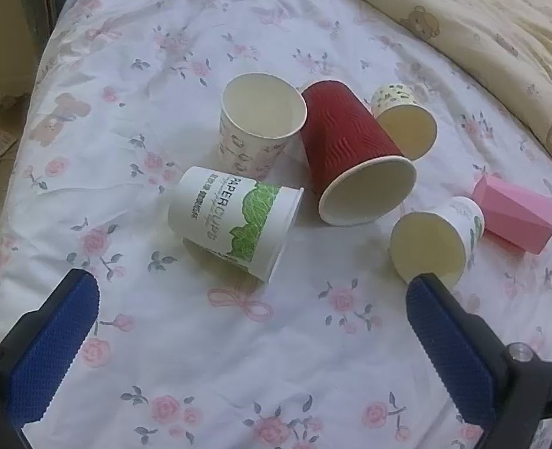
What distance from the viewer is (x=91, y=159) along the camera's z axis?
0.270 m

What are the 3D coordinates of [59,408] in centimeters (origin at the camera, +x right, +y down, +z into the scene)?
(-13.0, 12.2, 17.7)

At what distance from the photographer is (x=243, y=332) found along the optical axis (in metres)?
0.252

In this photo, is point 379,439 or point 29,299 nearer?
point 29,299

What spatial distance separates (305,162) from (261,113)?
8.5cm

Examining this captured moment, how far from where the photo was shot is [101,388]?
0.657 feet

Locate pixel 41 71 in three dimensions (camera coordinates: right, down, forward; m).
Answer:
(-0.277, -0.173, 0.334)

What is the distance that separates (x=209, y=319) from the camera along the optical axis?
0.249m

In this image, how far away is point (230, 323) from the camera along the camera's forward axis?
25.2cm

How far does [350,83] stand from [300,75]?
0.223ft

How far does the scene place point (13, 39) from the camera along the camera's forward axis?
553 millimetres

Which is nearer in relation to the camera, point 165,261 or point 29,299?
point 29,299

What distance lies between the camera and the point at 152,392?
214 millimetres

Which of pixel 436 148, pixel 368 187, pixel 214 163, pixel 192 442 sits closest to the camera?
pixel 192 442

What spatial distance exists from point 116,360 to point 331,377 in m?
0.151

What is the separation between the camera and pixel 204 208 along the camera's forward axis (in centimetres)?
23.8

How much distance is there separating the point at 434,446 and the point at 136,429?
21.5 centimetres

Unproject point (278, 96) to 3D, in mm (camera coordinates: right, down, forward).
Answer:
(3, -102, 279)

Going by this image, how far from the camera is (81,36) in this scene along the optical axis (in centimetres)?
33.6

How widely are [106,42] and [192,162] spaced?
0.194 m

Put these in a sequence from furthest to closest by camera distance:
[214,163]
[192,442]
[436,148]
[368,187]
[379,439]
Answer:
[436,148] > [214,163] > [368,187] > [379,439] > [192,442]

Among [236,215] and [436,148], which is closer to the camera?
[236,215]

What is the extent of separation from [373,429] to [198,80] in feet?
1.198
